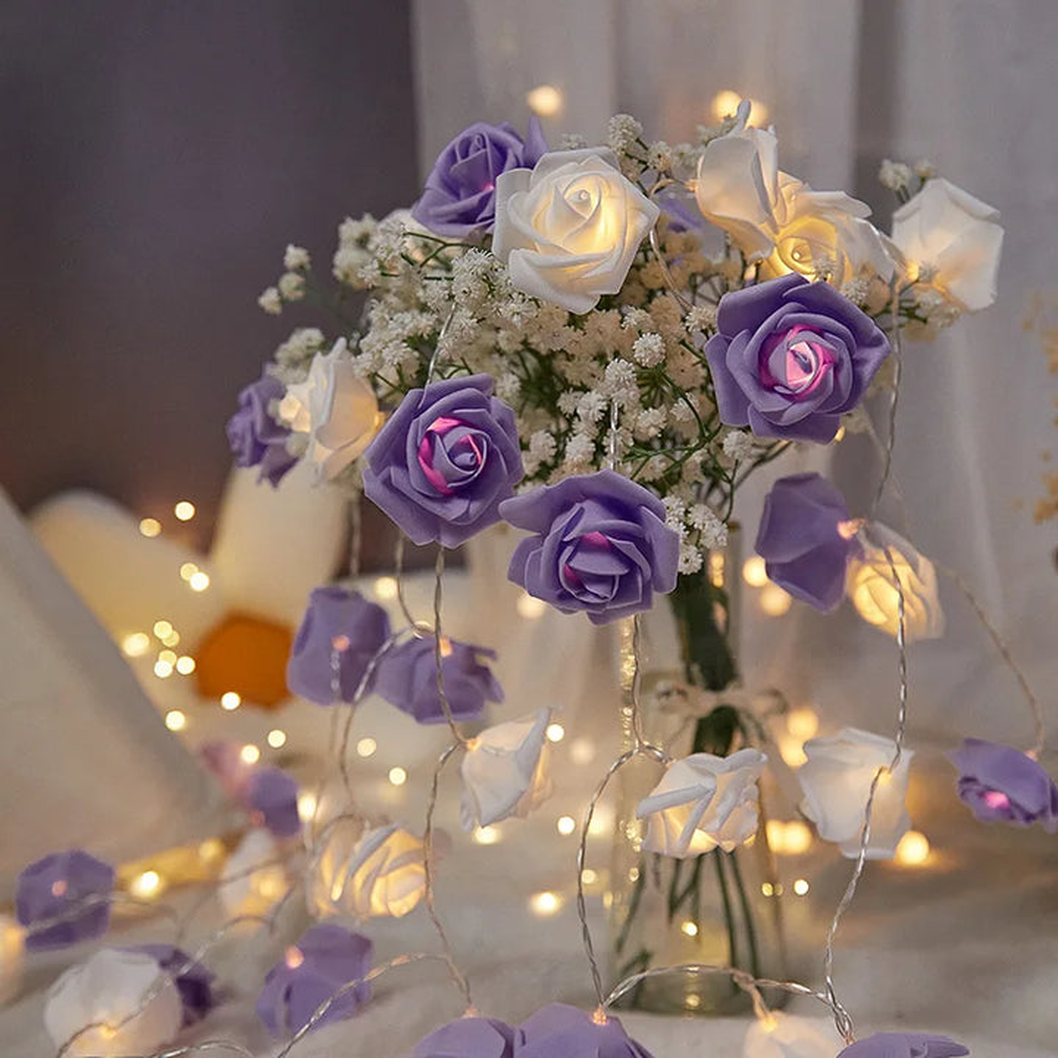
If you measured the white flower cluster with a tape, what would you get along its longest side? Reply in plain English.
The length of the white flower cluster is about 262 mm.
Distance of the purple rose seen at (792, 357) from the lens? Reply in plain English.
In this image, the depth of the purple rose seen at (792, 357) is roughly 686 mm.
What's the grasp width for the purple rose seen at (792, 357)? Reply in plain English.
To grasp the purple rose seen at (792, 357), the gripper must open about 59 mm.
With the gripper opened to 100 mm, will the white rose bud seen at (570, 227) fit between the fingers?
Yes.
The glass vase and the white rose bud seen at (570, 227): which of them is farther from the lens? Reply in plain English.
Looking at the glass vase and the white rose bud seen at (570, 227), the one further back is the glass vase.
